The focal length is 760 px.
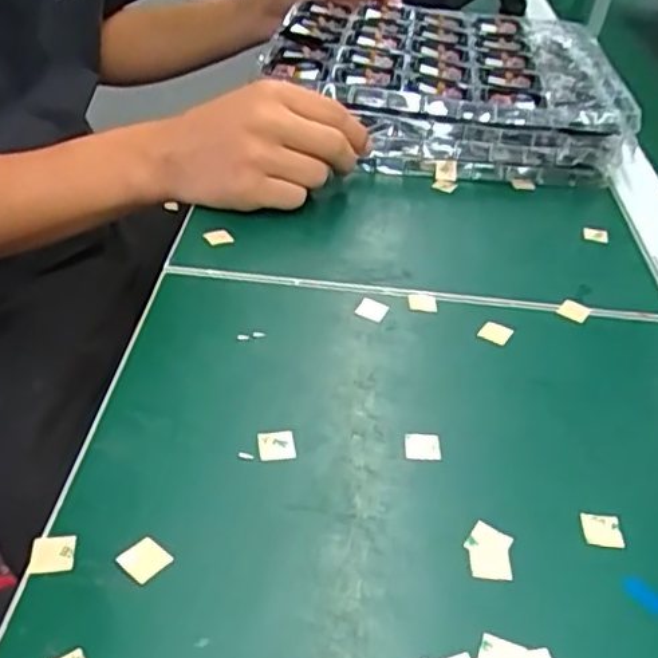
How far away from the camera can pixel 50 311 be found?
0.675 m

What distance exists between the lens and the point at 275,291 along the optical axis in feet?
1.414

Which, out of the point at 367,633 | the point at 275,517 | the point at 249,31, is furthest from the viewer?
the point at 249,31

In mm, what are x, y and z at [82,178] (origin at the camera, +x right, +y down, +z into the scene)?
(-164, -100, 505)

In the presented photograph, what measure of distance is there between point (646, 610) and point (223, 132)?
0.354m

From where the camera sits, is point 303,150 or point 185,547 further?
point 303,150

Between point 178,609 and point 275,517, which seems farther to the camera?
point 275,517

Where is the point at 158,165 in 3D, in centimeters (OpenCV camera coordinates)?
(-11.2, -10.8, 49.8)

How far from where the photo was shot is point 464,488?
322mm

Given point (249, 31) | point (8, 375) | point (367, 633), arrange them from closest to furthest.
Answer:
point (367, 633) → point (8, 375) → point (249, 31)

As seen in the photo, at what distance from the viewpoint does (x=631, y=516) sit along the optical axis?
315 mm

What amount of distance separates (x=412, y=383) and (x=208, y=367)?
0.334ft

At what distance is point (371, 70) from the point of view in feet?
1.917

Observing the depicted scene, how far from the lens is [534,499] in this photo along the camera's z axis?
0.319m

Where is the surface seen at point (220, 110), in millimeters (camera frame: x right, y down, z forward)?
(-69, -138, 479)

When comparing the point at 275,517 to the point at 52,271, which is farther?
the point at 52,271

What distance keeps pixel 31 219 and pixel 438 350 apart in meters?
0.304

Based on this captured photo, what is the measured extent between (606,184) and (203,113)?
0.302m

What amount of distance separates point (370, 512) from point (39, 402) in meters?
0.422

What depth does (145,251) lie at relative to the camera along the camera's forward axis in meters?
0.787

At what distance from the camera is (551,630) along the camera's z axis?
0.272m

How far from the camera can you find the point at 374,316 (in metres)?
0.420

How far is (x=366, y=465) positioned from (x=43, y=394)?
1.335ft
